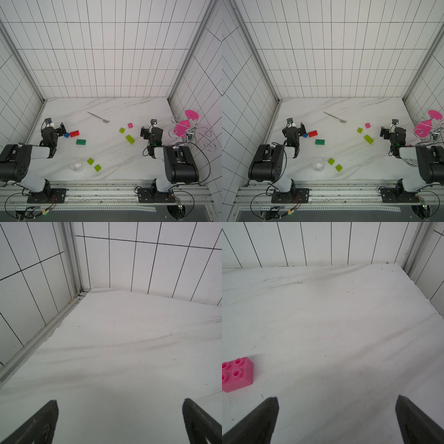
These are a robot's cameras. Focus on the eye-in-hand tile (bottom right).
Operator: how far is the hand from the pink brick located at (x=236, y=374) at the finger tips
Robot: 14.4cm
